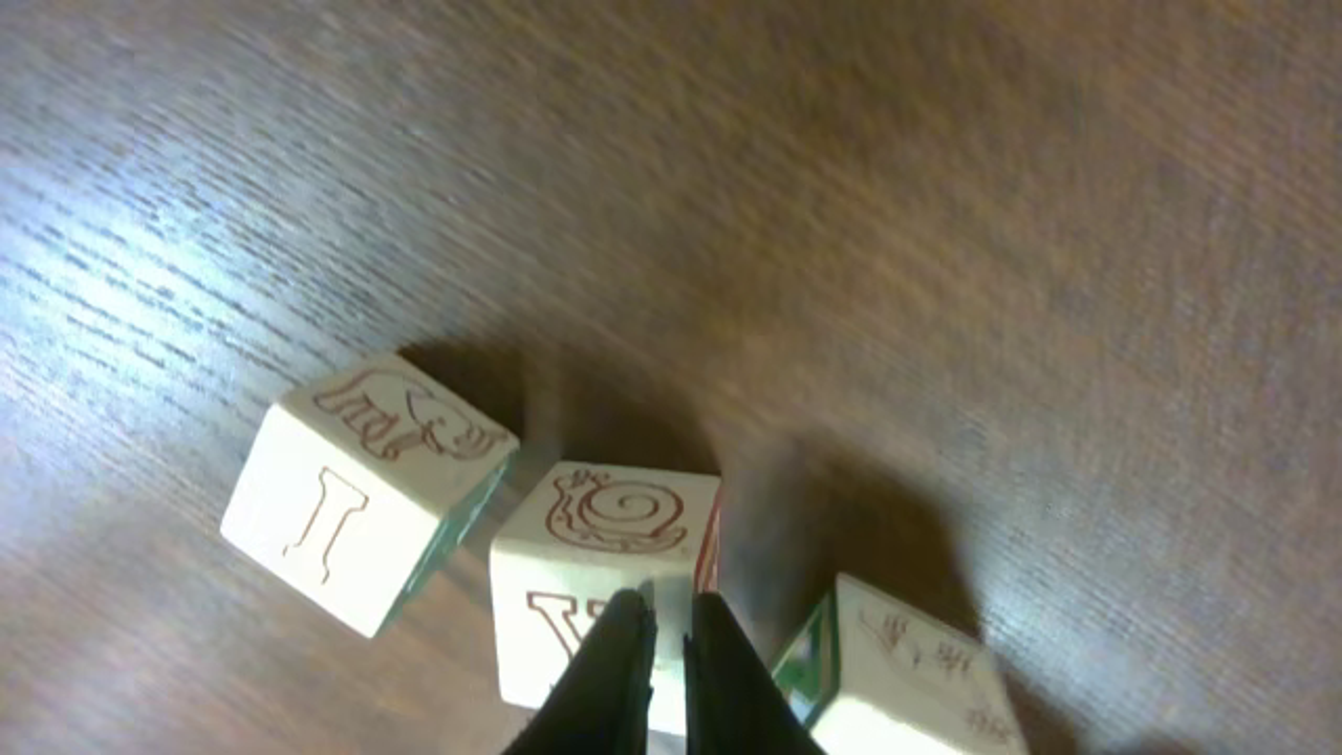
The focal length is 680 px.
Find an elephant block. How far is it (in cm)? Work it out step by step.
Position in the image: (374, 468)
Edges: (289, 581), (430, 380)
Apparent size = √((430 - 289)² + (581 - 380)²) = 246 px
Real size ≈ 3.9 cm
Depth = focal length × real size / apparent size = 680 × 3.9 / 246 = 10.8 cm
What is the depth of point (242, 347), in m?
0.133
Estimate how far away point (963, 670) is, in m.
0.110
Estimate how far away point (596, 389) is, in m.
0.121
